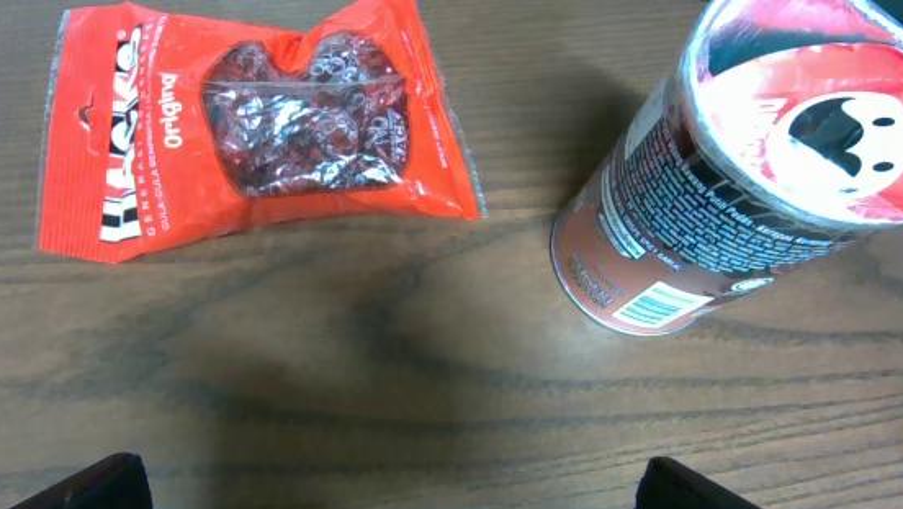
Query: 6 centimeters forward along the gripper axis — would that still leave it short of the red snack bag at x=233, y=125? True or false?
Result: True
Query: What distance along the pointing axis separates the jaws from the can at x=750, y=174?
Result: 4.7 centimeters
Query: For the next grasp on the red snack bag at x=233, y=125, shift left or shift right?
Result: Left
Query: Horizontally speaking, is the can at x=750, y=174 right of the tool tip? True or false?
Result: True
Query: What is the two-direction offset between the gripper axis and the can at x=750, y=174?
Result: 8.2 centimeters to the right, then 4.5 centimeters up
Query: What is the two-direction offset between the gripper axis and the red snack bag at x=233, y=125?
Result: 5.6 centimeters to the left, then 4.3 centimeters up
